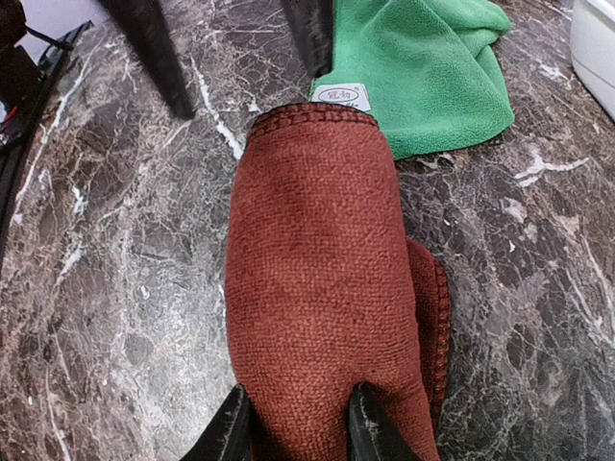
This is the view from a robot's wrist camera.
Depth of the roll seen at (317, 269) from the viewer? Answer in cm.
8.3 centimetres or so.
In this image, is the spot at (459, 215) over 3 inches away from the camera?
yep
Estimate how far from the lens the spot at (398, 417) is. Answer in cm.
I'd say 8.2 centimetres.
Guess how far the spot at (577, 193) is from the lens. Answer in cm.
Somewhere near 14.2 centimetres.
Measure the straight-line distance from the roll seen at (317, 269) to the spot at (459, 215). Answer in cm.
I'd say 10.0 centimetres.
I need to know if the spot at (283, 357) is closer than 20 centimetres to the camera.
yep
